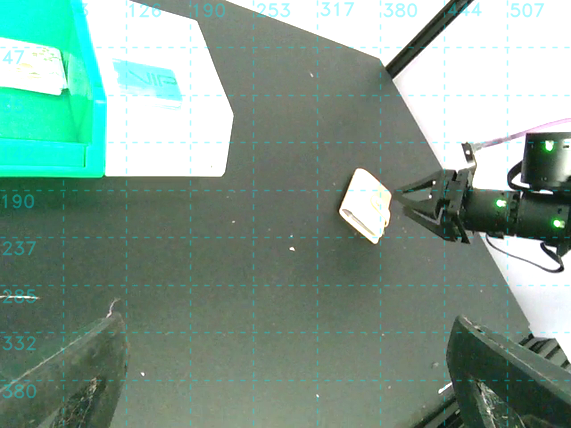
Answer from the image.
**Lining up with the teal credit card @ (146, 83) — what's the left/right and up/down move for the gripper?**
Left by 6.6 inches and up by 1.5 inches.

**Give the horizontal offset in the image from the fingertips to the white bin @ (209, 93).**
Left by 3.4 inches.

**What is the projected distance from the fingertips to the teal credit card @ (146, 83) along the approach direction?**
14.0 inches.

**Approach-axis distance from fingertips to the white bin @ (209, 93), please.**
12.6 inches.

